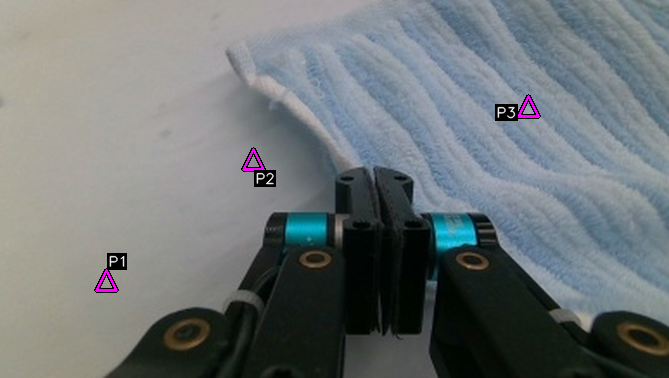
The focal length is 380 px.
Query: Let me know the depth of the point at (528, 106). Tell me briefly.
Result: Close to 5.3 inches.
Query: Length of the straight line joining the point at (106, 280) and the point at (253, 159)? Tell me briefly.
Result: Close to 2.1 inches.
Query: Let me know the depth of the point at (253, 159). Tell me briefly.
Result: Maybe 4.9 inches.
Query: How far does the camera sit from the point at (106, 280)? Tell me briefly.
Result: Estimated at 4.0 inches.
